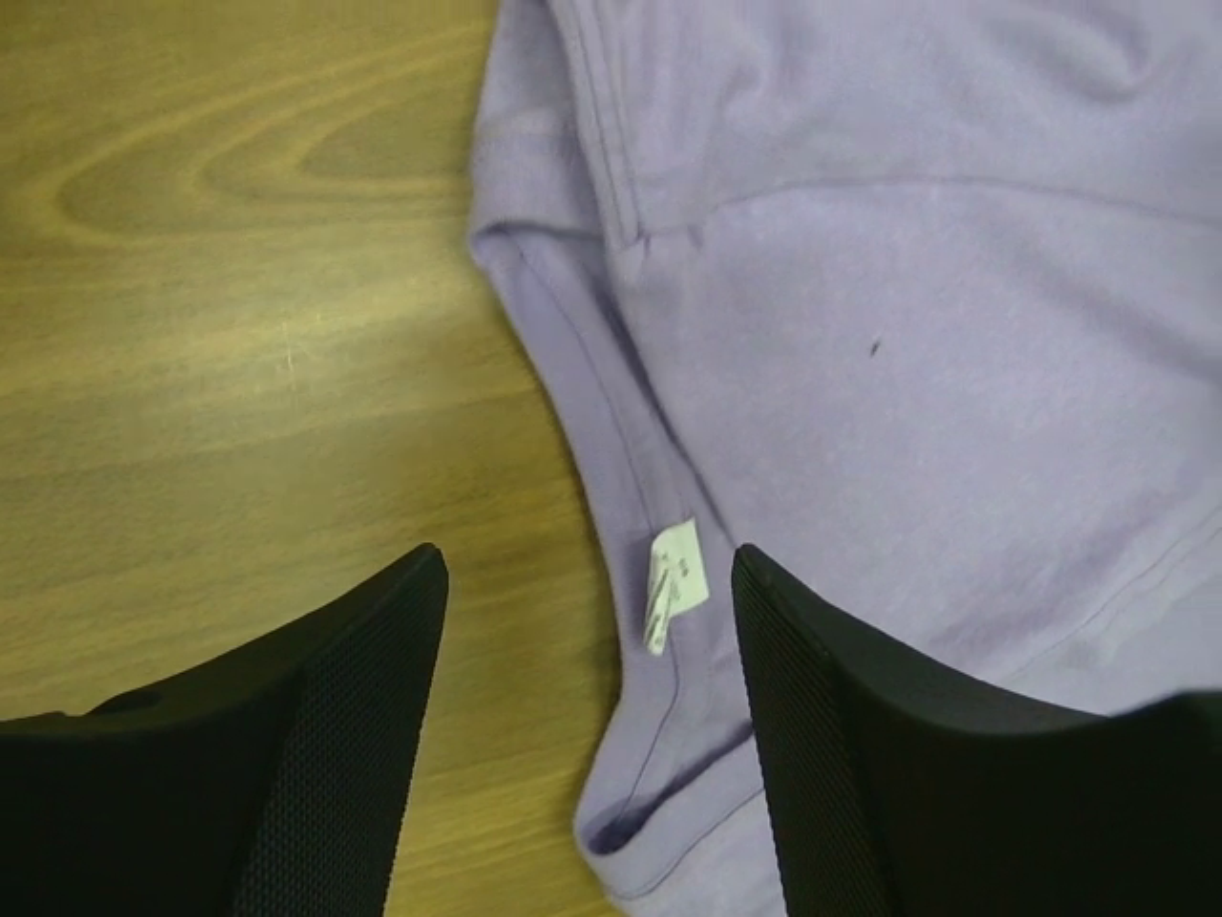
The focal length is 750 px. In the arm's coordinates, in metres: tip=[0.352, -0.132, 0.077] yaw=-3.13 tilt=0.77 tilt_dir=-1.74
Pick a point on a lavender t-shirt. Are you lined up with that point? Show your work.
Lavender t-shirt: at (854, 276)
Going straight down, the gripper lands at: (554, 510)
Gap right in the picture: about 0.083 m
Gap up in the picture: about 0.065 m
Picture right, in the arm's axes = (cos(yaw), sin(yaw)) = (cos(-3.13), sin(-3.13)) = (-1.000, -0.012)
Picture up, in the arm's axes = (-sin(yaw), cos(yaw)) = (0.012, -1.000)
Move = gap right * picture right + gap up * picture up = 0.083 * (-1.000, -0.012) + 0.065 * (0.012, -1.000) = (-0.082, -0.066) m
Goal = tip + move = (0.352, -0.132) + (-0.082, -0.066) = (0.270, -0.198) m
Length of the move = sqrt((-0.082)^2 + (-0.066)^2) = 0.105 m
Lined up (within 0.02 m)? 0.105 >= 0.02, so no
